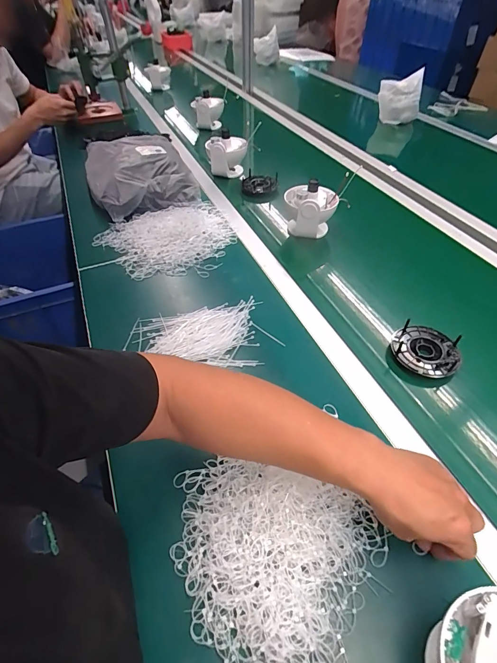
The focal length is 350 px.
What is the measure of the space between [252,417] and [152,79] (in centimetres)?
230.4

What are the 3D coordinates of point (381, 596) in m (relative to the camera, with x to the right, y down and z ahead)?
(0.133, 0.267, 0.355)

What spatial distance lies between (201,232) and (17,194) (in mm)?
893

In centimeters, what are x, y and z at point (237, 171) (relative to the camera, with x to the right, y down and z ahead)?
(-3.3, -47.6, 105.0)

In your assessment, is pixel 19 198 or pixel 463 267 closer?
pixel 463 267

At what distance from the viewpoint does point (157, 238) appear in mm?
788

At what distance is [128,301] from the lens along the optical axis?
678 millimetres

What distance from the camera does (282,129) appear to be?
102.3 cm

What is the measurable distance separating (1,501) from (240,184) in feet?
3.303

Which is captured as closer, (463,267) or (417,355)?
(417,355)

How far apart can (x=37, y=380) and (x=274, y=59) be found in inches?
106.55

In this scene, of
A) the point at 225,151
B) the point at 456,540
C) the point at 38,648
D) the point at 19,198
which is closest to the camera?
the point at 38,648

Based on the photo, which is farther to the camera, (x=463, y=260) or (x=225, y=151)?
(x=225, y=151)

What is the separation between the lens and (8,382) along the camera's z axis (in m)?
0.220

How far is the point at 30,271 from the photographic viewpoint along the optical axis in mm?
1232

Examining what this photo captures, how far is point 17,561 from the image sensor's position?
206 mm

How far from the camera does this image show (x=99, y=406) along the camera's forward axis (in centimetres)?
27.3

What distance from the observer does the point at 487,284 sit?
0.785 meters

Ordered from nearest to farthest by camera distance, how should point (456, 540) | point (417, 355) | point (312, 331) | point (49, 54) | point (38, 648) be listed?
1. point (38, 648)
2. point (456, 540)
3. point (417, 355)
4. point (312, 331)
5. point (49, 54)

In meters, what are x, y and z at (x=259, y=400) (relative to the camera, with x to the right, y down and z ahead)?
(0.011, 0.068, 0.348)

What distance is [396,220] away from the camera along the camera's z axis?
0.853 m

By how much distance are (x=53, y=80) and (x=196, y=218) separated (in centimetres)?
197.8

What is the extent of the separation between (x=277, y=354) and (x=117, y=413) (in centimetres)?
32.6
